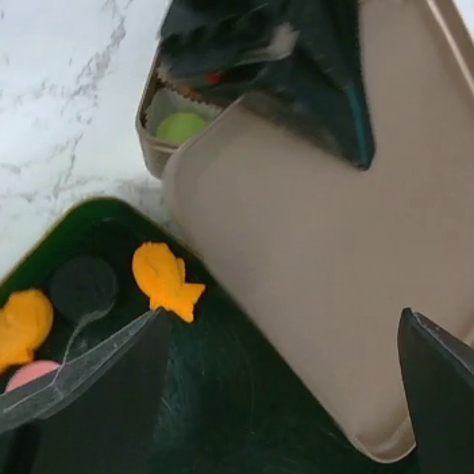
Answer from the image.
**Question:** From the middle of the image, which direction, right or left, should a sideways sweep go so that it reaches the border having never met the lid at (399, 197)?
**Answer:** Left.

**Question:** To push the lid at (399, 197) toward the black disc at (84, 286), should I put my hand on the left or right side of the lid at (399, 197), as seen from the camera?
**Answer:** Right.

**Question:** If the black disc at (84, 286) were pushed a little toward the right edge of the frame, would it get farther from the centre?
**Answer:** No.

